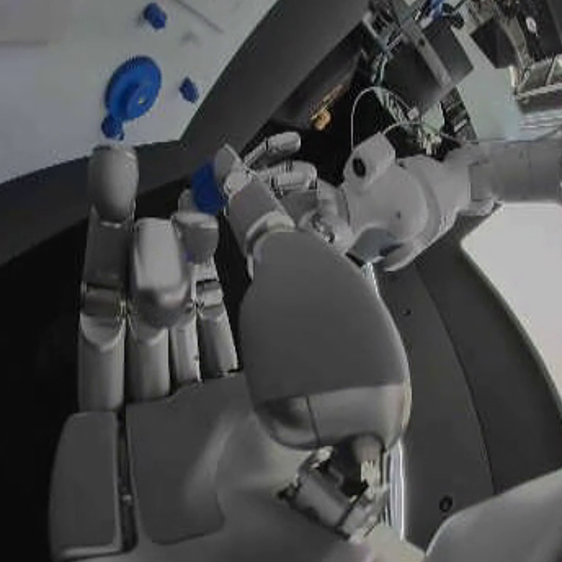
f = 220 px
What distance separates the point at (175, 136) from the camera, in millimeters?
Somewhere near 293 millimeters.
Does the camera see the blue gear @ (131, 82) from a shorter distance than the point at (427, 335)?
yes
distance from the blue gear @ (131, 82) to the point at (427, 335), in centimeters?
About 237.6 centimeters.
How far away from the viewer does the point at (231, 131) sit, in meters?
Roughly 0.489 meters from the viewpoint.
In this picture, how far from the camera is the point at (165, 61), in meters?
The camera is 0.153 meters from the point at (165, 61).
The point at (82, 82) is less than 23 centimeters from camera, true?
yes
